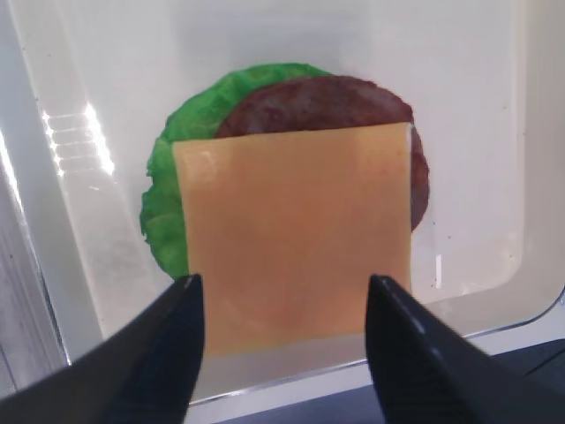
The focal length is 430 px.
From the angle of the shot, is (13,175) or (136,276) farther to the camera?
(136,276)

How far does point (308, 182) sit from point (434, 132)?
0.093 m

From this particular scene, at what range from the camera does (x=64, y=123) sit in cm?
18.7

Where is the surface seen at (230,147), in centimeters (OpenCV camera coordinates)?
(-1.9, -1.6, 15.4)

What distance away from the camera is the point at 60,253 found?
0.200 meters

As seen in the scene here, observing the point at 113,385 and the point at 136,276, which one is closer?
the point at 113,385

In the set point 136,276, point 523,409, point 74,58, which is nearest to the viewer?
point 523,409

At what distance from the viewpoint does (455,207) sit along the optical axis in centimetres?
23.0

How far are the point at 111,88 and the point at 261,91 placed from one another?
7.0 cm

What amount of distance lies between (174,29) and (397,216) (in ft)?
0.399

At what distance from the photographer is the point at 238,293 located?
0.164 metres

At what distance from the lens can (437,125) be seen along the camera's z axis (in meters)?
0.217

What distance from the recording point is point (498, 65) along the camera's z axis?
0.215m

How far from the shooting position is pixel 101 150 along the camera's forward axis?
192 mm

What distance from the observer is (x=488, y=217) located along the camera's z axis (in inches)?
9.27

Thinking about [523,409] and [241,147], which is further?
[241,147]

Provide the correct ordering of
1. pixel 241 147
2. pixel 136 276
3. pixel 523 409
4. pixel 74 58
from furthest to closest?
pixel 136 276, pixel 74 58, pixel 241 147, pixel 523 409

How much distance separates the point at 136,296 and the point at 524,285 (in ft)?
0.688

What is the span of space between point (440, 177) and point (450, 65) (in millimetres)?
55

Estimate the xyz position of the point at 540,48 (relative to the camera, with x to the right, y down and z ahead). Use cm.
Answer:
(12.5, -7.0, 21.2)

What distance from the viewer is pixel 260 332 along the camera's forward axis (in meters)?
0.169

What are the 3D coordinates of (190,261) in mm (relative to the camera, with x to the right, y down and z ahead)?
(-35, 26, 161)

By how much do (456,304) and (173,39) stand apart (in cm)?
20.1
